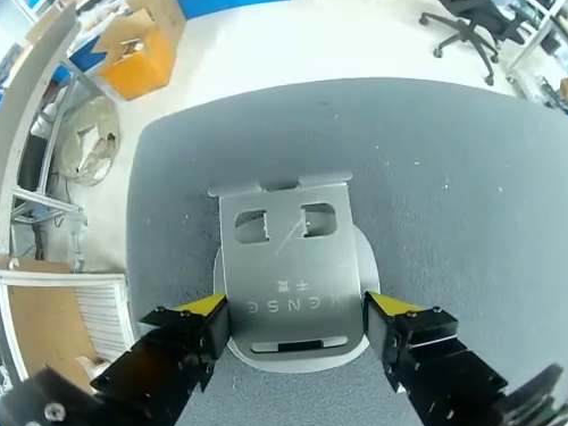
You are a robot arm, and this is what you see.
Compute the depth of the spot at (243,250) in camera coordinates.
A: 21.7 cm B: 10.4 cm
B
What depth would a depth sensor at the camera report for the spot at (428,38)?
A: 104.3 cm B: 44.0 cm C: 67.7 cm
A
Along the viewing direction, how far away is the spot at (293,261)?
A: 5.1 cm B: 10.1 cm
B
